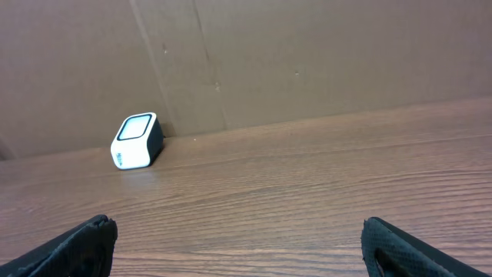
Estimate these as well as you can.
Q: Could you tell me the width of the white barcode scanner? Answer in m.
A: 0.120 m.
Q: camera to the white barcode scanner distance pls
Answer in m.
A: 0.543 m.
